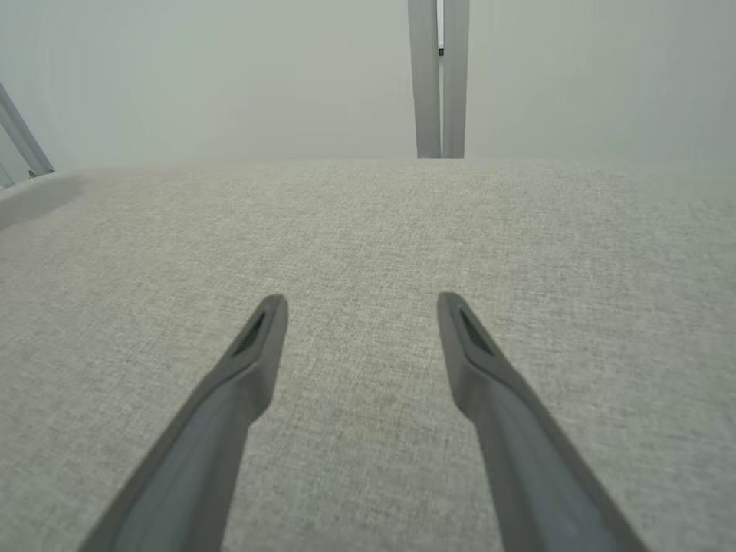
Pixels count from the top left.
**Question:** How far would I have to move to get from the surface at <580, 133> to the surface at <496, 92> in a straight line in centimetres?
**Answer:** Around 12.7 centimeters

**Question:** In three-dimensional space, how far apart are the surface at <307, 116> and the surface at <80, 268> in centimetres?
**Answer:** Around 50.3 centimeters

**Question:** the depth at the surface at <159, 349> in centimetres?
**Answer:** Around 16.0 centimeters

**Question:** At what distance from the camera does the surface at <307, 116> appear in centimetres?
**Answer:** Around 64.2 centimeters

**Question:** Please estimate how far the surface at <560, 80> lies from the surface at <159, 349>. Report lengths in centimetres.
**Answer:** Around 54.9 centimeters

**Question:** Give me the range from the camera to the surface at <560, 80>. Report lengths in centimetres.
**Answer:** Around 49.0 centimeters

